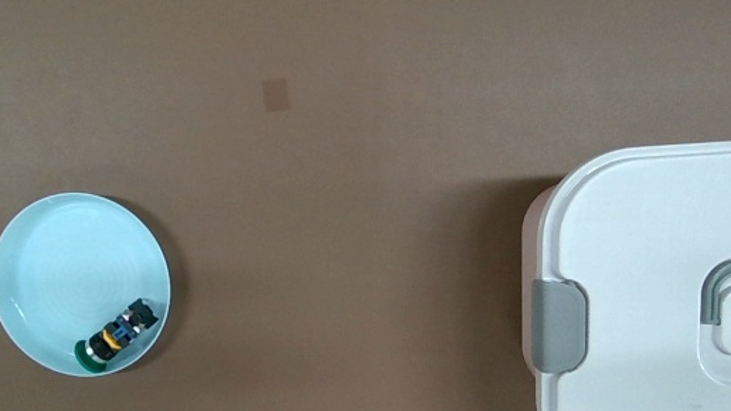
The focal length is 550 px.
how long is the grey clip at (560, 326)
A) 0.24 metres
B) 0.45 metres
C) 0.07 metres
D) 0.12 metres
C

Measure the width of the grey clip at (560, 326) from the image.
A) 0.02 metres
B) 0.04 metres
B

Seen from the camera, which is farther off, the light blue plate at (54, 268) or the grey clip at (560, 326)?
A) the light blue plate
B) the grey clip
A

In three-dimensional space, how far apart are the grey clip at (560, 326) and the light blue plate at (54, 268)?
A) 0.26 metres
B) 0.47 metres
B

